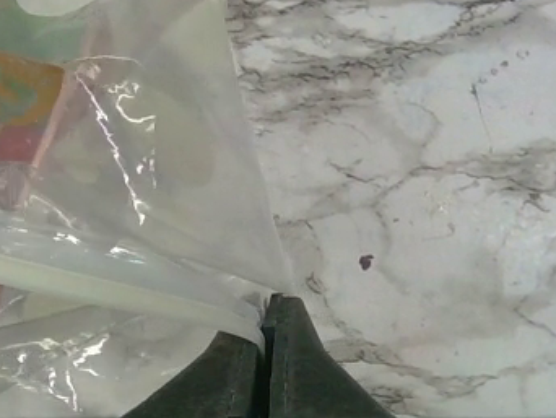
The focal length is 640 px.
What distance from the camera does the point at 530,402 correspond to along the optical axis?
1.135 ft

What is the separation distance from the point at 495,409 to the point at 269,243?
6.31 inches

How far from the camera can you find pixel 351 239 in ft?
1.244

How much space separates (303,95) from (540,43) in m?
0.146

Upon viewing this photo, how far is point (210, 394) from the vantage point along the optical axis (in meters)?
0.088

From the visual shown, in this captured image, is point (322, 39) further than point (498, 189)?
Yes

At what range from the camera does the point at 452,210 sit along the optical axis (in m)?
0.371

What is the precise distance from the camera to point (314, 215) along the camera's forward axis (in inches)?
15.18

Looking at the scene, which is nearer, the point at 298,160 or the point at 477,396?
the point at 477,396

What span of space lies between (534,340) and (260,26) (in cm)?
25.3

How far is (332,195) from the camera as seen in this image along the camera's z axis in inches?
15.17

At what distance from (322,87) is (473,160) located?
0.102m

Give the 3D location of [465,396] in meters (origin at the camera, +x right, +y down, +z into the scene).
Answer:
(0.106, 0.106, 0.353)

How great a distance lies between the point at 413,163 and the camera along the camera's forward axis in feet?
1.245

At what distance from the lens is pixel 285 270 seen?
0.382 m

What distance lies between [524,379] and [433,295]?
0.069 meters

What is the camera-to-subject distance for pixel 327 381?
9.2 cm

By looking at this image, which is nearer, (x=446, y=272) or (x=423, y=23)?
(x=446, y=272)

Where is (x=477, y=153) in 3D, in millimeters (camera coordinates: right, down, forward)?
(118, -33, 374)

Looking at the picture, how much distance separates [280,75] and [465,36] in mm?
116

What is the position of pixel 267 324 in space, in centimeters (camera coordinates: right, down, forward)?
(-0.2, 2.2, 12.3)
